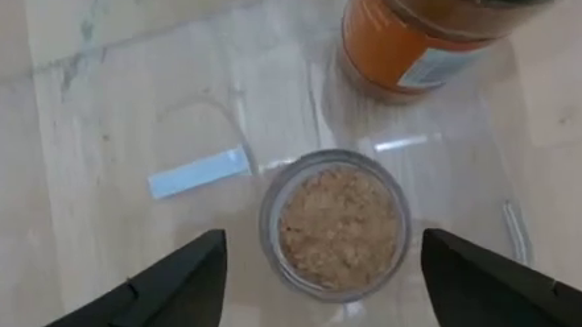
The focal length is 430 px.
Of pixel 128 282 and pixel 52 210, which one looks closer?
pixel 128 282

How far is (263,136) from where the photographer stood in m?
0.161

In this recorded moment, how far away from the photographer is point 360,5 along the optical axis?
0.113 m

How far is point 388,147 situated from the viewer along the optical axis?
159 mm

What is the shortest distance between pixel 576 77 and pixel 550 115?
0.017m

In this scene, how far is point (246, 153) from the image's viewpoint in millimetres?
160

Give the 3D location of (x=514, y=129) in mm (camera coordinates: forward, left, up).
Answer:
(159, -83, 12)

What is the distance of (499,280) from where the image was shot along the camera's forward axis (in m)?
0.075

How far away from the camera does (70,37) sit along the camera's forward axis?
0.541 ft

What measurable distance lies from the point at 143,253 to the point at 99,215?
0.87 inches

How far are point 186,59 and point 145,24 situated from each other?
0.022 meters

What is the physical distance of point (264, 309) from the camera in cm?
15.6

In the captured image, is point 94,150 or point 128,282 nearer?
point 128,282

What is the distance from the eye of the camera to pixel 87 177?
0.161 meters

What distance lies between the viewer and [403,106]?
0.159 meters

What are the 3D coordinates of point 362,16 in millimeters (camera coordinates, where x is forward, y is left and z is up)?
(114, -19, 39)

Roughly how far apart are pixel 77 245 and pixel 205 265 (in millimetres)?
98

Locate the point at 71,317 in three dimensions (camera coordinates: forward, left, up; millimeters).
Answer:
(61, 32, -23)

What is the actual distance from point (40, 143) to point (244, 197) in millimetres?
82

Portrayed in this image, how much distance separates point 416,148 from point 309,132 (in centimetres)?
4.0
